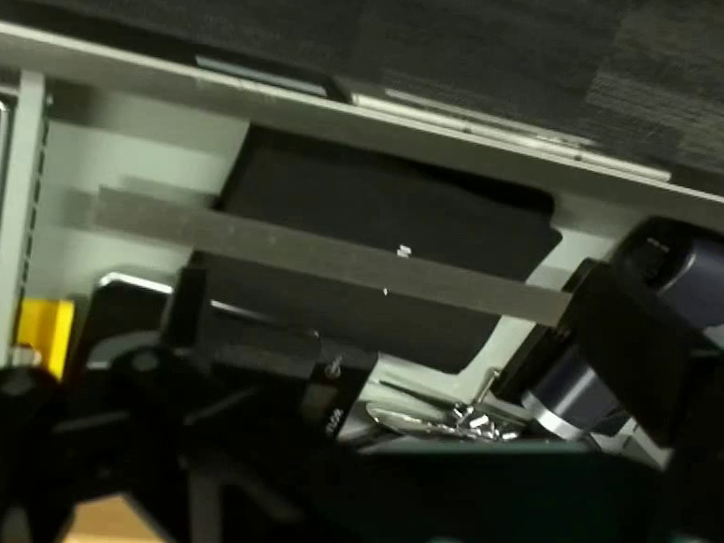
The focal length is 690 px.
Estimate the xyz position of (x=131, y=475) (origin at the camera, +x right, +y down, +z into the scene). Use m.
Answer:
(-0.039, 0.035, 0.113)

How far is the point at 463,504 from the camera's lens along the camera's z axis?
8.1 centimetres

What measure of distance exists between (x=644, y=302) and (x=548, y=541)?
0.078 m

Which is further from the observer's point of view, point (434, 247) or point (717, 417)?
point (434, 247)

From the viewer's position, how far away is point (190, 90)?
0.329 metres

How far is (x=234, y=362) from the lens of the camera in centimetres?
45.9

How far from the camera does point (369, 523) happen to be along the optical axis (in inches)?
2.83

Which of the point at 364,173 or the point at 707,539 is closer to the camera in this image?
the point at 707,539

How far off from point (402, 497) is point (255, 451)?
2.0 centimetres

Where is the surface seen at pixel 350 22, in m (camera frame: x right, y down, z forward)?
(-0.023, -0.461, 1.273)

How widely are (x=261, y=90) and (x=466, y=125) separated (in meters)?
0.128

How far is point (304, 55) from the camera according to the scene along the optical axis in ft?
4.167

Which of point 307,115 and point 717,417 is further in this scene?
point 307,115

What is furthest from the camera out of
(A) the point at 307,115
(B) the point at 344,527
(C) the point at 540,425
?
(C) the point at 540,425

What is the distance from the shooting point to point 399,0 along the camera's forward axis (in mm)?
1284

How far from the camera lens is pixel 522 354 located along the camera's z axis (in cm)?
57.3

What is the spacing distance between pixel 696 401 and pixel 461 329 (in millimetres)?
393

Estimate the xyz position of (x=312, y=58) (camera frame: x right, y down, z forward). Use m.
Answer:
(-0.094, -0.400, 1.279)

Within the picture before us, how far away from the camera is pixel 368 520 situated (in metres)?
0.072

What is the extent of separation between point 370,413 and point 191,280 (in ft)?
1.411

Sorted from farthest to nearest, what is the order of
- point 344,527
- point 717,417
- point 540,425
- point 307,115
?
point 540,425
point 307,115
point 717,417
point 344,527

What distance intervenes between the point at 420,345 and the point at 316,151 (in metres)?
0.168

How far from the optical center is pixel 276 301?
45.0 cm
